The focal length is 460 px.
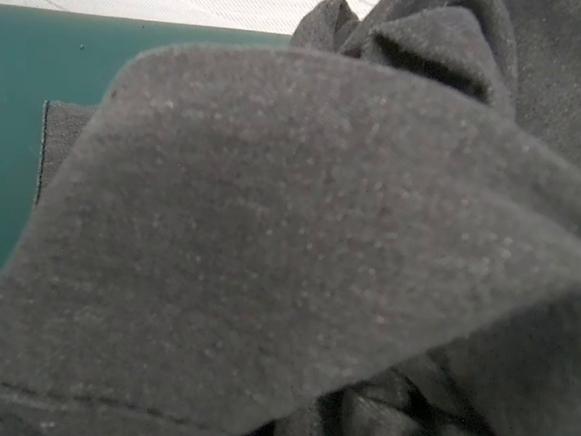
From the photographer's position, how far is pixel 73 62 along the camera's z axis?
337 millimetres

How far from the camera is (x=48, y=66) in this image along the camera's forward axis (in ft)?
1.089

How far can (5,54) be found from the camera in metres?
0.338

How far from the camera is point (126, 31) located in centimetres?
37.9

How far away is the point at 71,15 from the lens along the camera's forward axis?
1.270 ft

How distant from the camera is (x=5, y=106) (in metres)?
0.294
